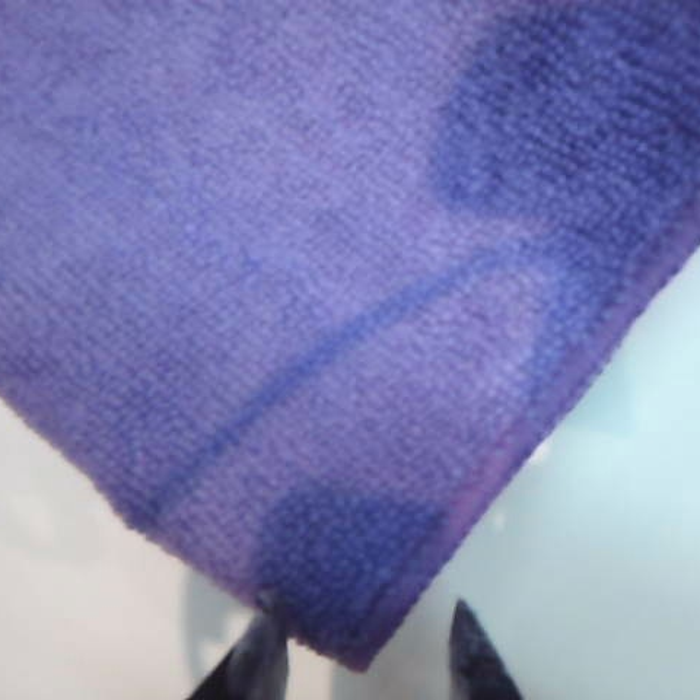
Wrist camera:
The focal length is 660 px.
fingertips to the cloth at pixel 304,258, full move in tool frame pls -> left 1.4 cm, up 3.5 cm, forward 4.2 cm
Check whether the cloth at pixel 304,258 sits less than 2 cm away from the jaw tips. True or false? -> false
